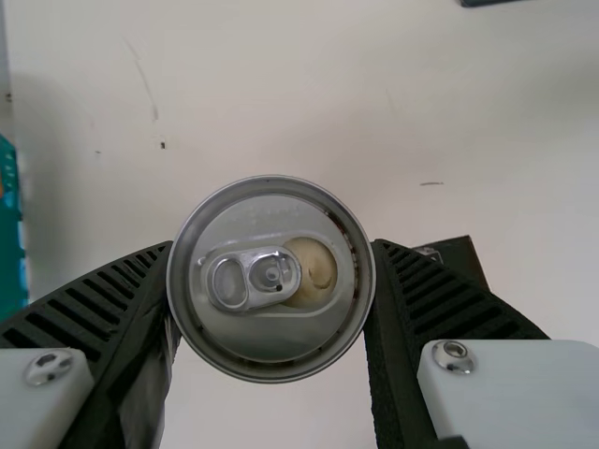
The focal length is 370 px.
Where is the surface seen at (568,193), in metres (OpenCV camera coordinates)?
(0.271, -0.026, 0.364)

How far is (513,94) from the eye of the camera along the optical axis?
1.282 ft

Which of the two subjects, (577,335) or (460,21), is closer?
(577,335)

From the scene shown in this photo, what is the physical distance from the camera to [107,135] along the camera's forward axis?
1.115 feet

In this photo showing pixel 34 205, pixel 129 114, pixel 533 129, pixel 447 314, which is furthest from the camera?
pixel 533 129

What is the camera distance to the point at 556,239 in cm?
34.9

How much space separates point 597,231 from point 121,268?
16.78 inches

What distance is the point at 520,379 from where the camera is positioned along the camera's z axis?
2.51 inches

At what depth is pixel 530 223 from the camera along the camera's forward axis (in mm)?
351

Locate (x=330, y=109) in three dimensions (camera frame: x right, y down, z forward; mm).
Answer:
(31, -109, 366)

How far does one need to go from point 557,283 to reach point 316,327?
33.5cm

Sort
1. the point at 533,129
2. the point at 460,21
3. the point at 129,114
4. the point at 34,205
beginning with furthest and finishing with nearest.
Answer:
the point at 460,21, the point at 533,129, the point at 129,114, the point at 34,205

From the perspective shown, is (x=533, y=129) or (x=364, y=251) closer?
(x=364, y=251)

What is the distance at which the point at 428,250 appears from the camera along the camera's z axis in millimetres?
336

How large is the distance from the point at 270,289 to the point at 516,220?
33.4cm

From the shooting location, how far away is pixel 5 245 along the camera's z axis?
0.913 ft

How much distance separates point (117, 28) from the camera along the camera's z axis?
14.62 inches

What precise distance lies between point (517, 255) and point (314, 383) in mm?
222

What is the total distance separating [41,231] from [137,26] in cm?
22.5

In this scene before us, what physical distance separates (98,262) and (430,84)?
0.366 meters

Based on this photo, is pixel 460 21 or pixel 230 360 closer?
pixel 230 360

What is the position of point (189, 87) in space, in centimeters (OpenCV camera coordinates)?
(-10.9, -13.0, 36.0)

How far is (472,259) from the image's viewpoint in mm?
337
